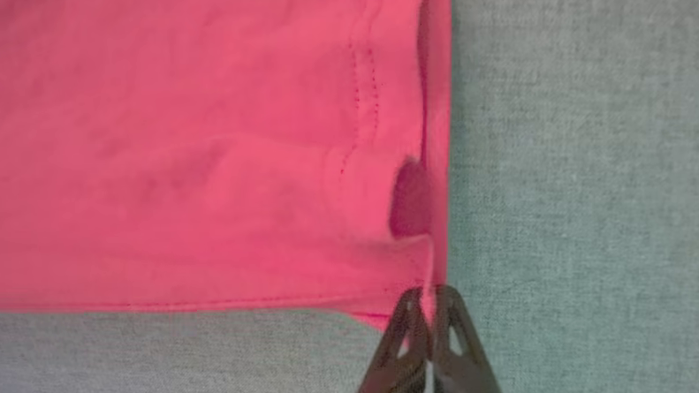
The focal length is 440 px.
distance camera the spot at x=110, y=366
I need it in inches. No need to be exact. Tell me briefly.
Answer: The camera is separated from the spot at x=110, y=366 by 7 inches.
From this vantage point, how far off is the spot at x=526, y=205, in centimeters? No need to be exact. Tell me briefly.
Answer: The depth of the spot at x=526, y=205 is 13 centimeters.
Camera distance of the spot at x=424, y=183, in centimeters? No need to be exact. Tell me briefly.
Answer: The spot at x=424, y=183 lies at roughly 12 centimeters from the camera.
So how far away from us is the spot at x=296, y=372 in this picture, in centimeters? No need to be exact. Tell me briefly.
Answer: The spot at x=296, y=372 sits 16 centimeters from the camera.
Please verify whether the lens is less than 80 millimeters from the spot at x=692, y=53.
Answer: No
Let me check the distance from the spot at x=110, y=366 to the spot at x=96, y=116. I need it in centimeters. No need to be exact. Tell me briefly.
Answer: Taking depth into account, the spot at x=110, y=366 and the spot at x=96, y=116 are 10 centimeters apart.
